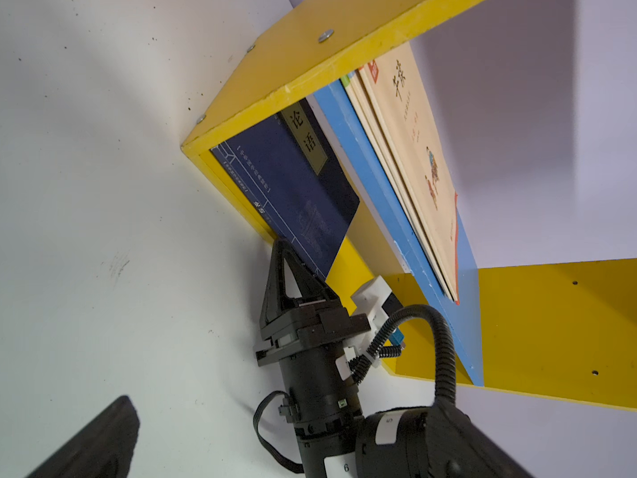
- distance from camera to the spot at (458, 181) (m): 0.666
- the spot at (22, 168) depth estimate (m): 0.155
- depth gap the spot at (109, 398) vs the spot at (464, 435) (m): 0.098
- the spot at (25, 207) distance from lens (m): 0.155
